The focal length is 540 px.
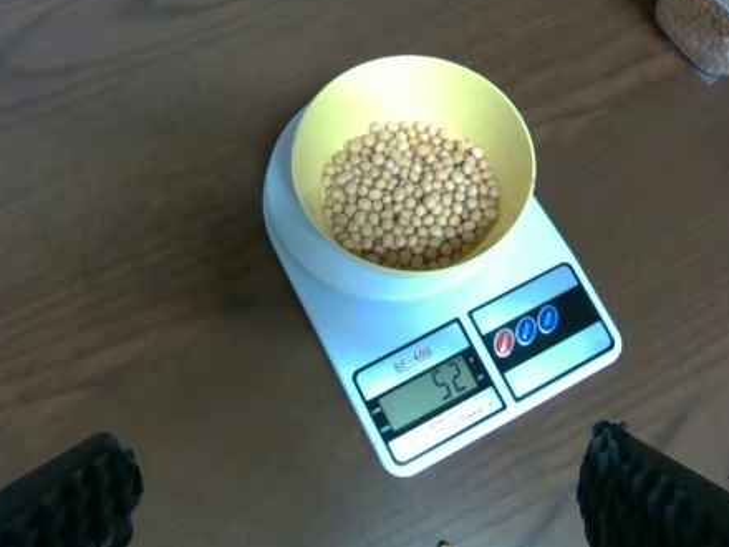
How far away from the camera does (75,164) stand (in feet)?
1.16

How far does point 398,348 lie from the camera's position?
0.29 m

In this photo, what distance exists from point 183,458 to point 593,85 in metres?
0.36

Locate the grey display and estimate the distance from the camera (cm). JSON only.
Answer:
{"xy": [433, 390], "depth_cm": 29.1}

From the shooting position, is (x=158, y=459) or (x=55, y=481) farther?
(x=158, y=459)

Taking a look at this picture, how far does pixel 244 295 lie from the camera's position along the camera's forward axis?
1.072 feet

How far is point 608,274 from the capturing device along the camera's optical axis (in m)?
0.33

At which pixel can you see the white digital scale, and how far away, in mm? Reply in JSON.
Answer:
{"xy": [332, 315], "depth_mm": 299}

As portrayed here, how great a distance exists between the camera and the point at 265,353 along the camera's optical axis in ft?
1.04

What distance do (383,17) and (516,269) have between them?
0.22 meters

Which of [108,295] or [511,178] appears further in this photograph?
[108,295]

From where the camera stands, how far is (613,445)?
90 mm

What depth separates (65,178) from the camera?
352 millimetres

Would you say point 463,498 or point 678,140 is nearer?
point 463,498

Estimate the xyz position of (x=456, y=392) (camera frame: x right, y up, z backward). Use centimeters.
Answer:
(5.0, -6.4, -29.2)

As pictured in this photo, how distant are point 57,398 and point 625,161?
0.38 metres

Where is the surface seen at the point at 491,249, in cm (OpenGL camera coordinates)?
(5.8, 1.1, -24.9)

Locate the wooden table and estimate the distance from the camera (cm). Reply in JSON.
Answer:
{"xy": [25, 224], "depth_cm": 34.1}

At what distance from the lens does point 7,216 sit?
34.3 centimetres

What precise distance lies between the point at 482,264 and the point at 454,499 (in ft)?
0.43

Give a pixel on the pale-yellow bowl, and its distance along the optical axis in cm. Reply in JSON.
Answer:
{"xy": [481, 108], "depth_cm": 28.5}
